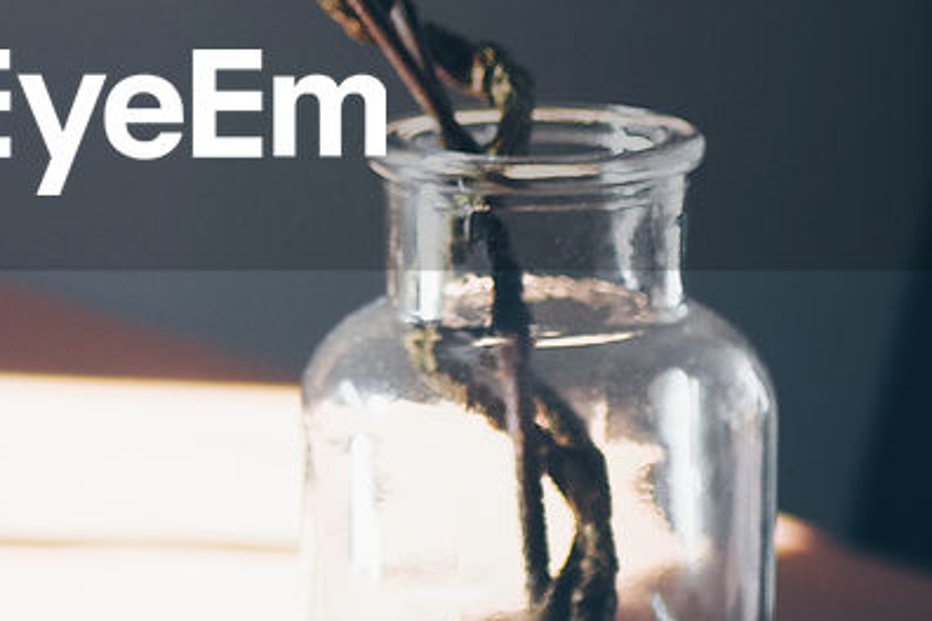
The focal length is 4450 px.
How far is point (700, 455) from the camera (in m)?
0.84
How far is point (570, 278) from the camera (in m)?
0.84
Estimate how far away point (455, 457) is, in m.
0.84
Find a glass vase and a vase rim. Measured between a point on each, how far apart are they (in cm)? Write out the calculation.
Glass vase: pixel (558, 577), depth: about 82.8 cm
Vase rim: pixel (549, 149), depth: about 83.7 cm
Offset across the image: about 7.9 cm
Depth offset = 83.7 - 82.8 = 0.9 cm
Straight-line distance = sqrt(offset across the image^2 + depth offset^2) = sqrt(7.9^2 + 0.9^2) = 8.0 cm
